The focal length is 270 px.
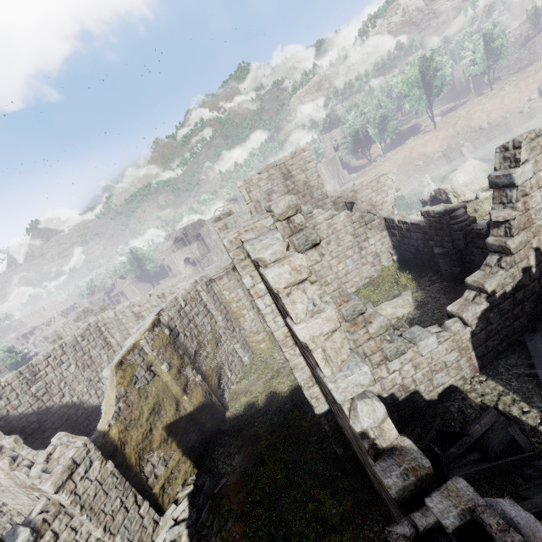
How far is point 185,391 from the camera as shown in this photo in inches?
478

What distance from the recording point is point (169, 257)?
7631cm

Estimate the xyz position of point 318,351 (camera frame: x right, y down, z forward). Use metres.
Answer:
(0.81, 1.37, 4.64)

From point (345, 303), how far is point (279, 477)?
6890mm

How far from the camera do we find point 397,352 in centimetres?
811

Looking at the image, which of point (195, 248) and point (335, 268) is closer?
point (335, 268)

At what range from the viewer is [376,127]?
53594 mm

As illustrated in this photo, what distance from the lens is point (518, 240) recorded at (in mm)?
8422

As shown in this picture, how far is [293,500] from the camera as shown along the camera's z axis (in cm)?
865

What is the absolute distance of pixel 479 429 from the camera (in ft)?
24.2

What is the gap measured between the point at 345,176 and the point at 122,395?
207 feet

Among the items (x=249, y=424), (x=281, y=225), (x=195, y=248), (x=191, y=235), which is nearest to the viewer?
(x=281, y=225)

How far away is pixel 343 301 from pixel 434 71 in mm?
54019

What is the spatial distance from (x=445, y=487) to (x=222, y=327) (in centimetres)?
1363

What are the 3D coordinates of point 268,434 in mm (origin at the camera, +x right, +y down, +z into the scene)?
(-125, 6935, 11469)

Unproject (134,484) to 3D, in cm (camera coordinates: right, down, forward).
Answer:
(-474, 742, 940)

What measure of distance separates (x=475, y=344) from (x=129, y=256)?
270ft

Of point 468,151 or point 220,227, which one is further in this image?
point 468,151

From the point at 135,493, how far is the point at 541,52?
80549mm

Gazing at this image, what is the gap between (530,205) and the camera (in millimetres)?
8328

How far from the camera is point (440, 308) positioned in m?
12.6

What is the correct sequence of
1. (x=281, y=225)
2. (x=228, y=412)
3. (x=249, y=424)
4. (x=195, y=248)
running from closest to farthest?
1. (x=281, y=225)
2. (x=249, y=424)
3. (x=228, y=412)
4. (x=195, y=248)

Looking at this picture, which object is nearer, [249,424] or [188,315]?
[249,424]
